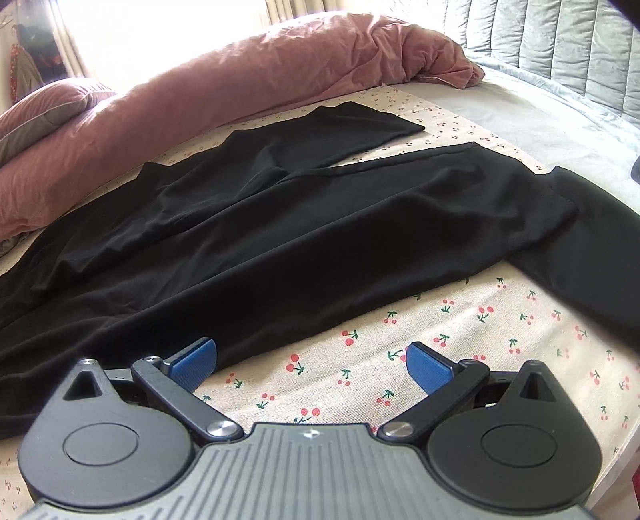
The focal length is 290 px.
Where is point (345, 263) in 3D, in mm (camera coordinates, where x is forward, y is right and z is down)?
(252, 30, -8)

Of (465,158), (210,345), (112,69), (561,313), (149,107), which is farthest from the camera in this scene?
(112,69)

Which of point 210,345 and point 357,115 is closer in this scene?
point 210,345

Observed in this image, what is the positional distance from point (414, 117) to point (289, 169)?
0.284 m

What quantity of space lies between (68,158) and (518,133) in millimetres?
879

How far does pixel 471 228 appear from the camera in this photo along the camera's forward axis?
248 millimetres

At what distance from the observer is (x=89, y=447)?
4.0 cm

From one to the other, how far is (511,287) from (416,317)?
0.300 feet

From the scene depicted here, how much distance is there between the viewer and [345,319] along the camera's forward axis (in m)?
0.223

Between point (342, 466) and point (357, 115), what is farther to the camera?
point (357, 115)

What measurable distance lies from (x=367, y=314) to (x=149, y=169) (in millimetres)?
458

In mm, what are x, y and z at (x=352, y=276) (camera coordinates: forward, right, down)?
(244, 35, 3)

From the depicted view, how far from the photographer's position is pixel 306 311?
0.754 feet

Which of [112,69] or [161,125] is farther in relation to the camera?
[112,69]

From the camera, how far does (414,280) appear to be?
22.8 centimetres

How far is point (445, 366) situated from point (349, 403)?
10.2 cm

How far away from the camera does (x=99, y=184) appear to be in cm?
49.8

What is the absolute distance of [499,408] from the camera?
0.186ft

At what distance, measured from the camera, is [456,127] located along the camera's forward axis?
0.429m

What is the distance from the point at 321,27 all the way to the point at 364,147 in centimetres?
46.9

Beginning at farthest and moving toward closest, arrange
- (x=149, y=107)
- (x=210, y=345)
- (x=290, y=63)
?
(x=290, y=63)
(x=149, y=107)
(x=210, y=345)

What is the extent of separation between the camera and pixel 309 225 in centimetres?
30.0

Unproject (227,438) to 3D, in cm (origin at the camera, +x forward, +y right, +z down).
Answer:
(5.5, -1.8, 3.5)
